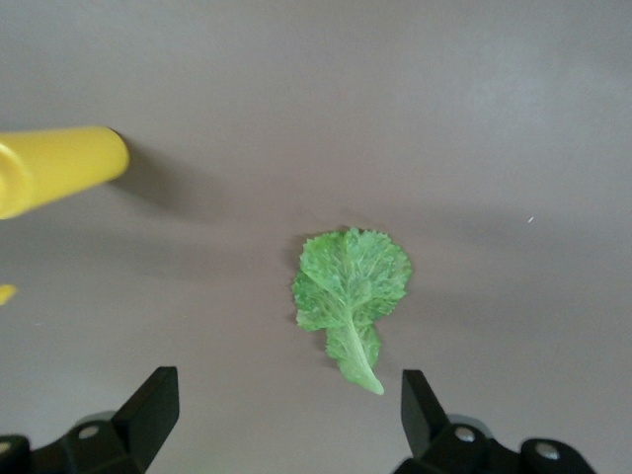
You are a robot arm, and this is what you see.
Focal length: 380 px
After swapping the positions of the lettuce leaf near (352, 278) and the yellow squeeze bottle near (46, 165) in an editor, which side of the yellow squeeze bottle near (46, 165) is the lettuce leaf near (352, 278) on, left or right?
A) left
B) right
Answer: A)
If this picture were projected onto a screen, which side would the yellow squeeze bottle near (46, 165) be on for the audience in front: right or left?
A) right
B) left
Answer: B)
